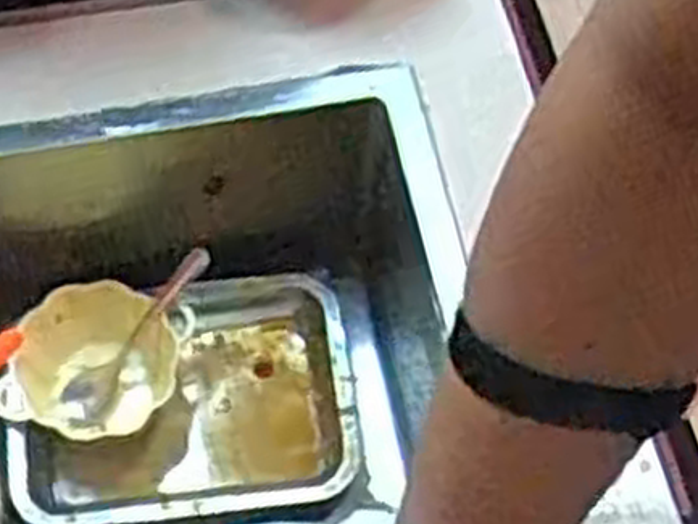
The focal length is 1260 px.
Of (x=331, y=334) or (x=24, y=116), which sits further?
(x=331, y=334)

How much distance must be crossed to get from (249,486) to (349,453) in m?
0.079

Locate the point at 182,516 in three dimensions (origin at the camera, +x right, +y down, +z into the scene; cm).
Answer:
(-12.0, 18.3, 89.9)

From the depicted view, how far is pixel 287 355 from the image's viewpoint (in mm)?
986

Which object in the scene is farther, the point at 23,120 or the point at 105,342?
the point at 105,342

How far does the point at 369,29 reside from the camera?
90.6 cm

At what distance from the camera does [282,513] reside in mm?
911

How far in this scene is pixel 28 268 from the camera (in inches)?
36.59

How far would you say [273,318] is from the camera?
994 mm

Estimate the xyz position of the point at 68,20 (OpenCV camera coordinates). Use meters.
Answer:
(-0.193, -0.166, 0.874)

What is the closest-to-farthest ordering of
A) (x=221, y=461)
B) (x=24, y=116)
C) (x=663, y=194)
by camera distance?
1. (x=663, y=194)
2. (x=24, y=116)
3. (x=221, y=461)

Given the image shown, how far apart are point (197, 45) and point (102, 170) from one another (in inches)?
4.28

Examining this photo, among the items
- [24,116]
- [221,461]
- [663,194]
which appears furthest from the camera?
[221,461]

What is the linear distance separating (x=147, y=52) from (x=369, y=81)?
155mm

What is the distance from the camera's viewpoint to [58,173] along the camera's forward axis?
86.7cm

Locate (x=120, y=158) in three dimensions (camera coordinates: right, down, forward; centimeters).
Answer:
(-15.9, -7.2, 87.8)

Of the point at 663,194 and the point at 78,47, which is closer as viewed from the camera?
the point at 663,194

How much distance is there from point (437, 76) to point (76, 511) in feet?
1.307

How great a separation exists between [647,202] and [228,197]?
0.528 metres

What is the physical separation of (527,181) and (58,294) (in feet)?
1.806

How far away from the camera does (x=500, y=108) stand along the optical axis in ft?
2.934

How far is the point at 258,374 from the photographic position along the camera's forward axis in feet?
3.221

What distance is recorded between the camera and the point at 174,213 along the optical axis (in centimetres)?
93.9
